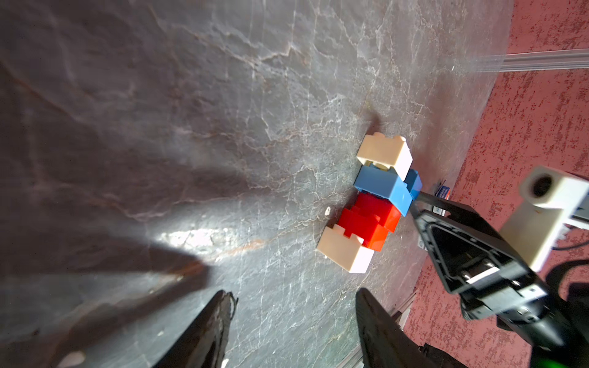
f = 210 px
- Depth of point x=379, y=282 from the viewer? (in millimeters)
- 336 millimeters.
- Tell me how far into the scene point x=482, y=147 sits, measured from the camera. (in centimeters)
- 66.2 centimeters.
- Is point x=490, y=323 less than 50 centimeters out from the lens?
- Nope.
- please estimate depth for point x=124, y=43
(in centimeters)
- 5.9 centimeters.
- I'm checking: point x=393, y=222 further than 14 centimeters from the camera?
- Yep.
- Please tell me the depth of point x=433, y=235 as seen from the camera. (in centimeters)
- 20.7 centimeters.
